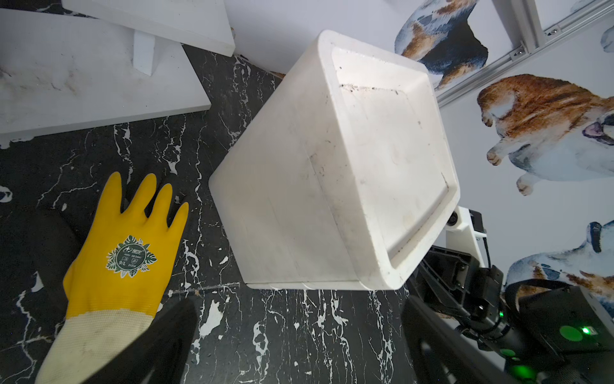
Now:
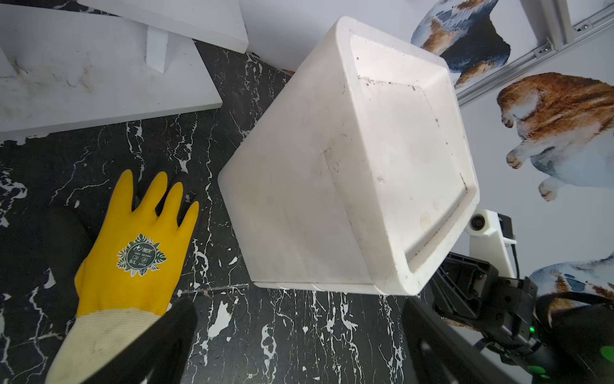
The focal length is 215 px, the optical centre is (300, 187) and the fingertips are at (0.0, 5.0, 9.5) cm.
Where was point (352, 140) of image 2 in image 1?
[336, 146]
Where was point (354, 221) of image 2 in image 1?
[339, 222]
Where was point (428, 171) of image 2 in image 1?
[409, 169]
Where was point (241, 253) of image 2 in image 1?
[232, 253]
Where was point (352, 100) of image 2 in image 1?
[334, 109]
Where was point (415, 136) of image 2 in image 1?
[397, 135]
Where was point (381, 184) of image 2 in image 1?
[364, 187]
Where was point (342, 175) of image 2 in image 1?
[328, 179]
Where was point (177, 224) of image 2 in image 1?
[166, 225]
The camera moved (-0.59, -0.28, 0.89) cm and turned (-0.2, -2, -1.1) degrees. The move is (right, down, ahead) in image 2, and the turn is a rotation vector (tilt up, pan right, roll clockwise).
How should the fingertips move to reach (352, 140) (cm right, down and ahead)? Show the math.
In image 1: (336, 146)
Lens distortion: small
With the camera's turn undone = (336, 146) rotated by (0.2, 2, 1.1) degrees = (345, 146)
Disparity in x = 345 - 352 = -7 px, too small to triangulate
Depth by eye ≈ 14.5 cm
Right of the camera ≈ 3.5 cm
Down from the camera ≈ -3.0 cm
From the fingertips = (right, down, depth) - fingertips = (3.5, -3.0, 14.5) - (0.0, 5.0, 9.5) = (3.5, -8.0, 5.0) cm
Between the fingers? no
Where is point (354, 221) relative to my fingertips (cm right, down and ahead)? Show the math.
In image 1: (339, 222)
Lens distortion: small
With the camera's turn undone = (339, 222) rotated by (0.2, 2, 1.1) degrees = (346, 222)
Disparity in x = 346 - 354 = -8 px, too small to triangulate
Depth by eye ≈ 15.9 cm
Right of the camera = (x - centre x) * depth / focal length = (354 - 300) * 15.9 / 215 = 4.0 cm
Down from the camera = (y - centre y) * depth / focal length = (221 - 187) * 15.9 / 215 = 2.5 cm
From the fingertips = (right, down, depth) - fingertips = (4.0, 2.5, 15.9) - (0.0, 5.0, 9.5) = (4.0, -2.5, 6.4) cm
Between the fingers? no
